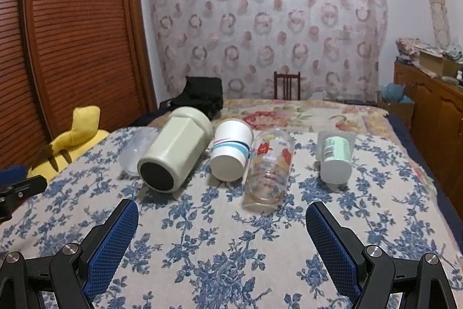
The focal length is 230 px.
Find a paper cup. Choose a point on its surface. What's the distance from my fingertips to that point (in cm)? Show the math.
Where the fingertips would meet: at (224, 202), depth ≈ 12.9 cm
Paper cup: at (233, 139), depth ≈ 34.2 cm
Ahead = object depth - fingertip depth = 34.2 - 12.9 = 21.3 cm
Right of the fingertips ≈ 1.5 cm
Down from the fingertips ≈ -3.5 cm
Total distance = √(ahead² + right² + down²) = √(21.3² + 1.5² + (-3.5)²) = 21.6 cm
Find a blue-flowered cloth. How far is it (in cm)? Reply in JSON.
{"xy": [219, 287], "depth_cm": 18.7}
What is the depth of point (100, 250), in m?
0.07
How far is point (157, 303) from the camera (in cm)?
17.1
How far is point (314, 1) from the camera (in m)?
1.63
